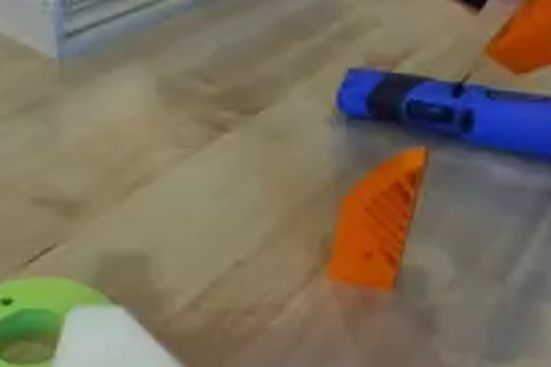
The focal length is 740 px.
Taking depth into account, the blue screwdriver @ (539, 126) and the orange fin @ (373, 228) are 20.2 cm apart.
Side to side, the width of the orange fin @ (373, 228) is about 3.7 cm.
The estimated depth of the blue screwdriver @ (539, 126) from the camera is 53.2 cm.
